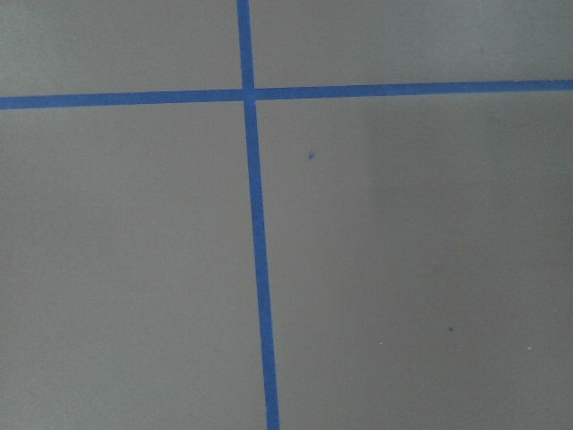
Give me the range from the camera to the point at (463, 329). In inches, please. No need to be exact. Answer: around 14 in
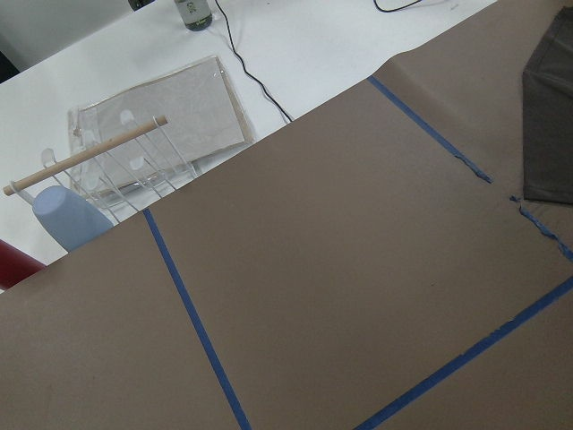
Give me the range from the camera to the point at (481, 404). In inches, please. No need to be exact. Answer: around 16 in
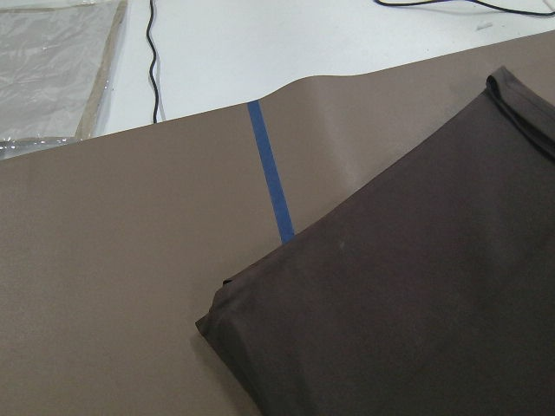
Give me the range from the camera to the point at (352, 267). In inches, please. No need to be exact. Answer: around 10 in
